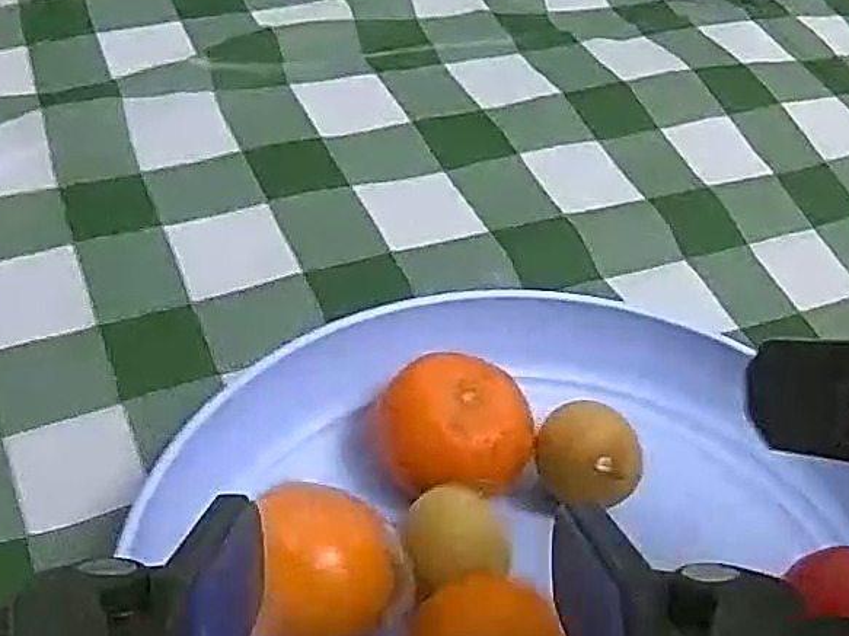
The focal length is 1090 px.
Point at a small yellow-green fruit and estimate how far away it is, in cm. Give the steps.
Location: (455, 534)
Edge pixels: (406, 551), (502, 521)
Size in pixels = √((502 − 406)² + (551 − 521)²) = 101 px
Real size ≈ 2.2 cm
Distance from the camera = focal length × real size ÷ size in pixels = 1090 × 2.2 ÷ 101 = 23.7 cm
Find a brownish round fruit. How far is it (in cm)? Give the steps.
Location: (590, 450)
Edge pixels: (535, 454), (642, 454)
Size in pixels = 642 − 535 = 107 px
Real size ≈ 2.6 cm
Distance from the camera = focal length × real size ÷ size in pixels = 1090 × 2.6 ÷ 107 = 26.5 cm
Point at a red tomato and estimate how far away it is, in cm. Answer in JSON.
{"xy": [845, 581], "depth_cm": 22.3}
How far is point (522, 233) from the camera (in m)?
0.33
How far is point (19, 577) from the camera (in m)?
0.23
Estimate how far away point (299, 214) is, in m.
0.33
